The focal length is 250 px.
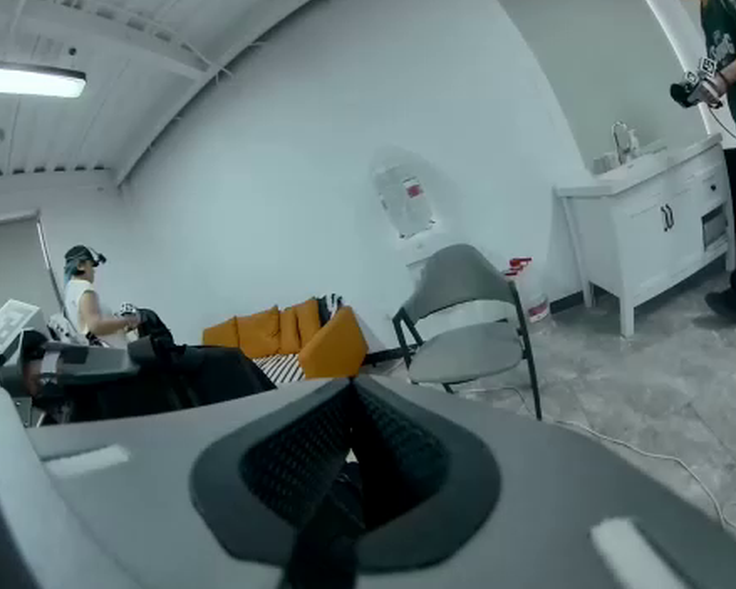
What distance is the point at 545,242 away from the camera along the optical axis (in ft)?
4.89

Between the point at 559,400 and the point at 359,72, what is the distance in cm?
234.5

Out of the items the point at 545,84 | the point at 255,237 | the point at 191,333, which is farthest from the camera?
the point at 191,333

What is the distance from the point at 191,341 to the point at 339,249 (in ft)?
7.30

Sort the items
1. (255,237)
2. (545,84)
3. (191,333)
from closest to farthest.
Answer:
(545,84) → (255,237) → (191,333)

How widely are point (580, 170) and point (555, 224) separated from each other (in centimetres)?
41.1

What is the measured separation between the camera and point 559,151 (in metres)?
1.28

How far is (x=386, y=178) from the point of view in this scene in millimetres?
1394

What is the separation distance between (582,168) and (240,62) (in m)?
2.87

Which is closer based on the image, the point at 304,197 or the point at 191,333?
the point at 304,197

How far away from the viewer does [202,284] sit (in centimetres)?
233.0

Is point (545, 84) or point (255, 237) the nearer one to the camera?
point (545, 84)

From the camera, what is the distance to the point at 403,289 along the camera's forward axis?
1856 millimetres

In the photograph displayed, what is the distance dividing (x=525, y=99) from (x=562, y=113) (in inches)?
10.76

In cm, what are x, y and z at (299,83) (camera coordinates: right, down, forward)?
(-52.3, -161.0, 149.9)

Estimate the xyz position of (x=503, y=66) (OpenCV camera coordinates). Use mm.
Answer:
(931, -1456, 1158)

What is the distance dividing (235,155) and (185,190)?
0.76 m

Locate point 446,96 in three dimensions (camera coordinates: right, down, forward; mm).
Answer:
(537, -1269, 1318)

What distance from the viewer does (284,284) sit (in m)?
2.08

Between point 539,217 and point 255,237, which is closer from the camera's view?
point 539,217

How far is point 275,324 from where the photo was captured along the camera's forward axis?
6.752ft

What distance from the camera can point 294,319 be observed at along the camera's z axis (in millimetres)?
1998

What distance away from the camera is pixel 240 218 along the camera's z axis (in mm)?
1990
